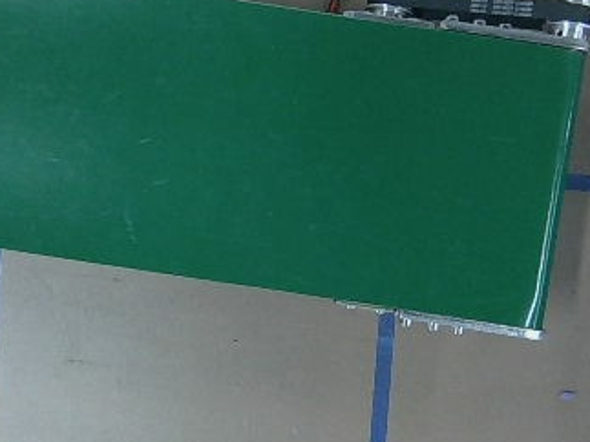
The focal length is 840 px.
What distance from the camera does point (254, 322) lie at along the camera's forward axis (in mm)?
523

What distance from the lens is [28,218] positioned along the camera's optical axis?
1.491 ft

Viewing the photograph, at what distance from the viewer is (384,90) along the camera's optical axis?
1.478 feet

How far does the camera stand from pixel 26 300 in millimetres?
524

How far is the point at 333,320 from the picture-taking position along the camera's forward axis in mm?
522

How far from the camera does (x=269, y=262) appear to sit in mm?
451

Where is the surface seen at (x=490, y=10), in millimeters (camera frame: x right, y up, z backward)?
(106, 114, -456)

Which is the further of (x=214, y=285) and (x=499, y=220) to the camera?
(x=214, y=285)

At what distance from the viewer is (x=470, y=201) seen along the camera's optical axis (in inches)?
17.73

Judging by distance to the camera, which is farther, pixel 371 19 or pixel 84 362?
pixel 84 362

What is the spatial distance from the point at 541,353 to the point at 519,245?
0.104m

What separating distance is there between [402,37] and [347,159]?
0.233ft

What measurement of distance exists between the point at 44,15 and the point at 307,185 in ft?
0.548

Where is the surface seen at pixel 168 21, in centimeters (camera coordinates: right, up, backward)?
(-6.7, 10.7, -45.3)

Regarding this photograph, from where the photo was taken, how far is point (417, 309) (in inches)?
17.67

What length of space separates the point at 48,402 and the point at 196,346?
9.8 centimetres

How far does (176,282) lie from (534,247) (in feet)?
0.707

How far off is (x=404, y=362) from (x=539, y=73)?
0.193 metres

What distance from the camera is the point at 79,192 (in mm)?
454

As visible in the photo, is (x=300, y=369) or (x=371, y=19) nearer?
(x=371, y=19)

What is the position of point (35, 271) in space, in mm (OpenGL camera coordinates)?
(-160, -31, -524)
